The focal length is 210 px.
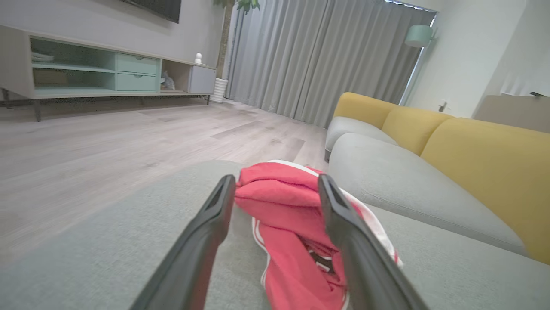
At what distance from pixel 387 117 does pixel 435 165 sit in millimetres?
1410

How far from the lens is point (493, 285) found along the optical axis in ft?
0.96

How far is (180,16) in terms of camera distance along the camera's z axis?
91.36 inches

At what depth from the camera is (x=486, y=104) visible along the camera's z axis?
1448mm

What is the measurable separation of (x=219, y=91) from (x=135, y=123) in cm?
173.6

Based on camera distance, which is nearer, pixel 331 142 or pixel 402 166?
pixel 402 166

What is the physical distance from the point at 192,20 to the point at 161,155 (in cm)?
214.6

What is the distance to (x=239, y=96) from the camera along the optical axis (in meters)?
3.81

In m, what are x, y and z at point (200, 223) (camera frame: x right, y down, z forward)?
(-0.027, 0.021, 0.074)

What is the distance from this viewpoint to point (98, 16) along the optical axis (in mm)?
1562

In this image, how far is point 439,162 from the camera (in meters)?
1.26

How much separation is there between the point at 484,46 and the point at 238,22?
3.29 meters

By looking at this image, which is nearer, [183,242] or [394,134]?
[183,242]

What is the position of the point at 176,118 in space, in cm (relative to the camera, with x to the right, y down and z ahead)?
(-94.1, -44.2, 198.4)

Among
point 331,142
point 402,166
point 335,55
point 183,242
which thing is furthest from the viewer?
point 335,55

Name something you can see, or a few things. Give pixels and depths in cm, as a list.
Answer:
- garment (285,202): 22.8 cm

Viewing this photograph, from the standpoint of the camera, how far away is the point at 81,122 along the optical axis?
136.2cm

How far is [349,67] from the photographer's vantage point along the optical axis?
330.7 centimetres
